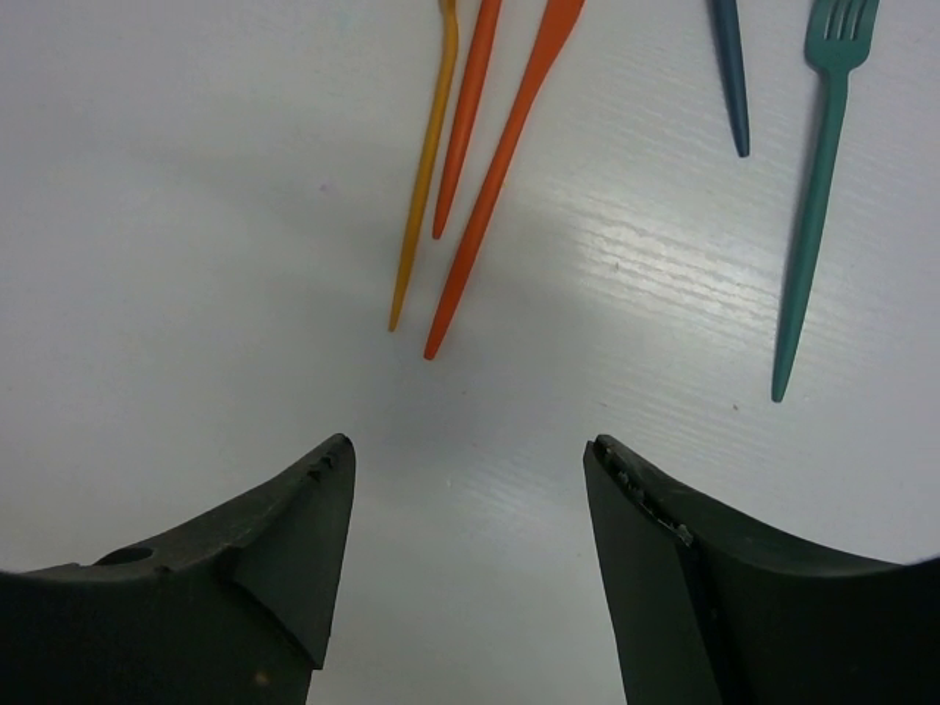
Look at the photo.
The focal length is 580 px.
Which direction, right or left, would you tug the teal utensil at (840, 30) to get it nearer the middle of the image? Format: JSON Answer: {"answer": "left"}
If the picture were gradually cropped from its right side, which of the teal utensil at (840, 30) or the orange handle at (550, 35) would survive longer? Format: JSON Answer: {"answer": "the orange handle"}
